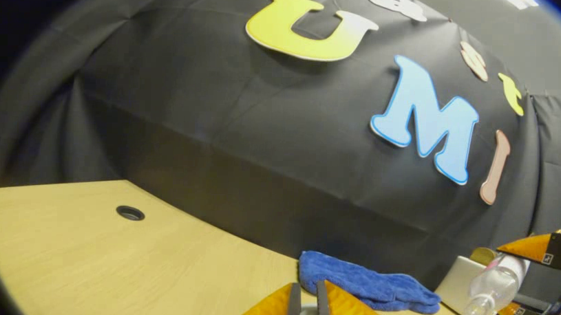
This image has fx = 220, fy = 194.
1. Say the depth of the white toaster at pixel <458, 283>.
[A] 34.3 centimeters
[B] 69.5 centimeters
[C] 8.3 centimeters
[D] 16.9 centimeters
[A] 34.3 centimeters
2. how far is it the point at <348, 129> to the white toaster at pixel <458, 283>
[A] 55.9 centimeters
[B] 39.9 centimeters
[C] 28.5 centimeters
[A] 55.9 centimeters
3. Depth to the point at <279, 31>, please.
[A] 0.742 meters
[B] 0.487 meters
[B] 0.487 meters
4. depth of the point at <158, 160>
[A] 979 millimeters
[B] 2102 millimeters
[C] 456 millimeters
[C] 456 millimeters
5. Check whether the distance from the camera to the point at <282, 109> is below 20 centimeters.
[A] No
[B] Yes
[A] No
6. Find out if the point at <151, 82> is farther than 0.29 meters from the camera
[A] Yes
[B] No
[A] Yes
